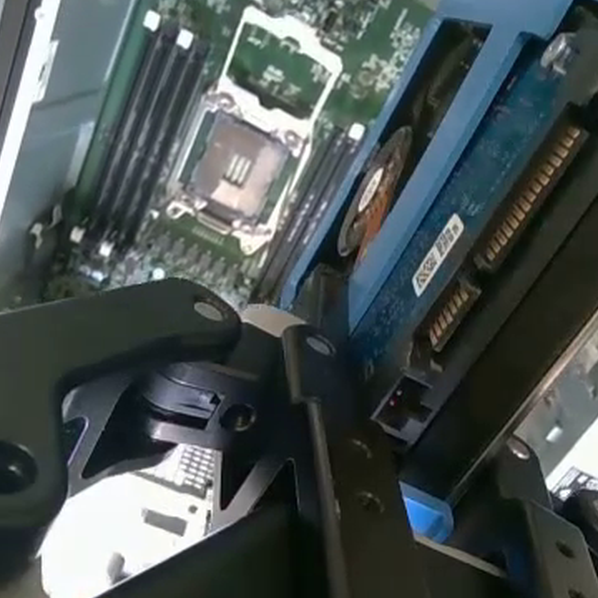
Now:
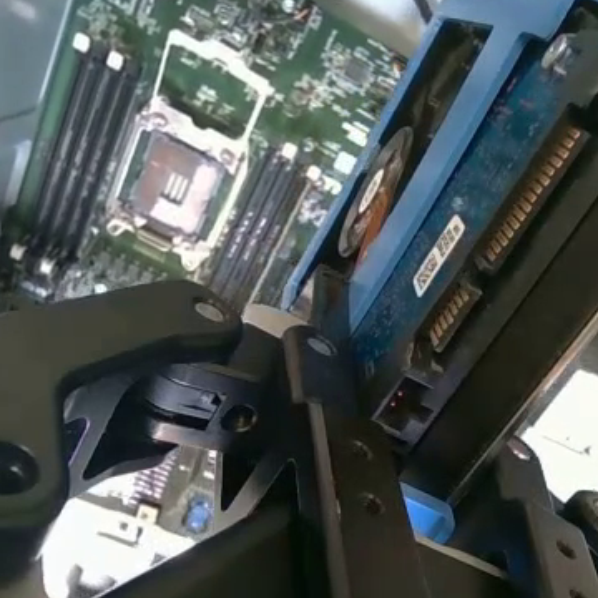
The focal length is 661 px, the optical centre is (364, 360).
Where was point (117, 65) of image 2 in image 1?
[186, 44]
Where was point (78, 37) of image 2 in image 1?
[150, 15]
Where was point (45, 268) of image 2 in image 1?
[104, 250]
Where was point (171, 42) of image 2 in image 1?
[245, 20]
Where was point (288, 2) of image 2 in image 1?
out of view
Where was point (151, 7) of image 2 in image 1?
out of view
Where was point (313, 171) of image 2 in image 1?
hidden
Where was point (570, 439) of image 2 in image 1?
out of view
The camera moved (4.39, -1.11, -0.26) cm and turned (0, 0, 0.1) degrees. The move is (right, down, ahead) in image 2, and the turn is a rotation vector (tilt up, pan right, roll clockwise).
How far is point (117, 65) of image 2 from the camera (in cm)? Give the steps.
In image 1: (186, 44)
Lens distortion: small
With the camera's turn undone = (186, 44) rotated by (0, 0, -0.1) degrees = (185, 44)
Disparity in x = 185 - 117 = 68 px
Pixels from centre = 185 - 364 = -179 px
Depth = (focal length * move right - pixels from centre * move ahead) / disparity = (661 * 4.39 - (-179) * (-0.26)) / 68 = (2901.79 - 46.54) / 68 = 2855.25 / 68 = 42.0 cm
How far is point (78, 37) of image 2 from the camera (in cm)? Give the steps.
In image 1: (150, 15)
Lens distortion: small
With the camera's turn undone = (150, 15) rotated by (0, 0, -0.1) degrees = (149, 15)
Disparity in x = 149 - 78 = 71 px
Pixels from centre = 149 - 364 = -215 px
Depth = (focal length * move right - pixels from centre * move ahead) / disparity = (661 * 4.39 - (-215) * (-0.26)) / 71 = (2901.79 - 55.9) / 71 = 2845.89 / 71 = 40.1 cm
